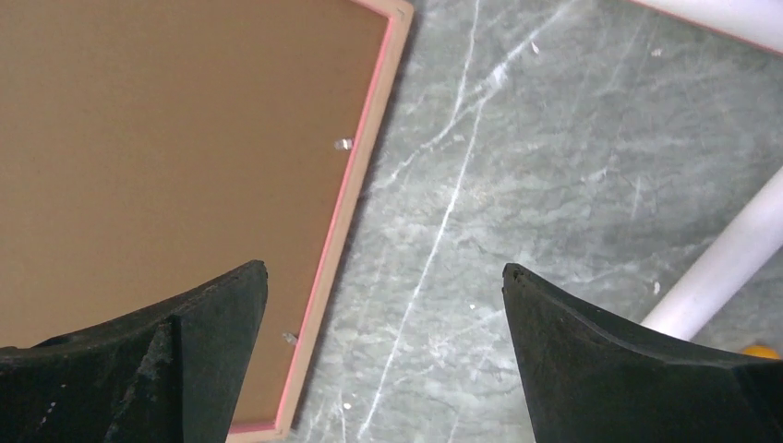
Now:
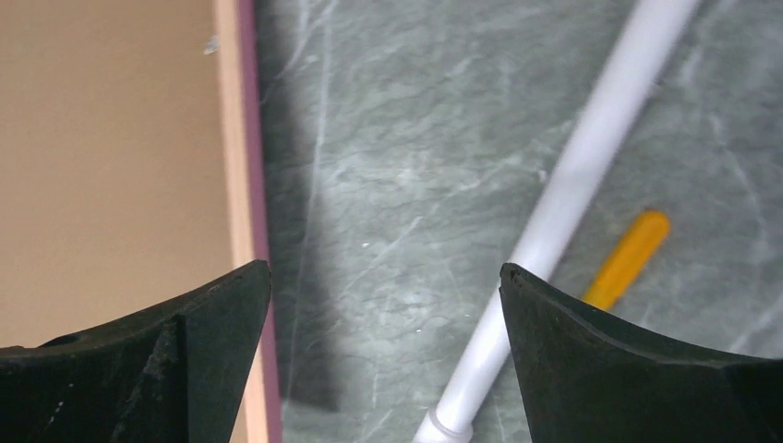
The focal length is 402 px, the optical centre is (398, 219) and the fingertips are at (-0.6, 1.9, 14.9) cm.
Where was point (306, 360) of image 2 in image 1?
[393, 392]
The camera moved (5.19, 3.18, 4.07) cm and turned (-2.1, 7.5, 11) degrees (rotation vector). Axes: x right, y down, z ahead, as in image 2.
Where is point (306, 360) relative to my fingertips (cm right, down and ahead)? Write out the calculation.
Same point in image 1: (393, 392)
Lens distortion: small
Without the rotation = (393, 392) rotated by (2.1, -7.5, -11) degrees = (372, 378)
Parallax in x = 372 − 306 = 66 px
Pixels from centre = 372 − 398 = -26 px
Depth = (focal length × move right − pixels from centre × move ahead) ÷ parallax = (402 × 5.19 − (-26) × 4.07) ÷ 66 = (2086.38 − (-105.82)) ÷ 66 = 2192.2 ÷ 66 = 33.2 cm
Right of the camera = (x − centre x) × depth ÷ focal length = (306 − 398) × 33.2 ÷ 402 = -7.6 cm
Down from the camera = (y − centre y) × depth ÷ focal length = (360 − 219) × 33.2 ÷ 402 = 11.6 cm
From the fingertips = (right, down, depth) − fingertips = (-7.6, 11.6, 33.2) − (-0.6, 1.9, 14.9) = (-7.0, 9.7, 18.3) cm
Between the fingers? no
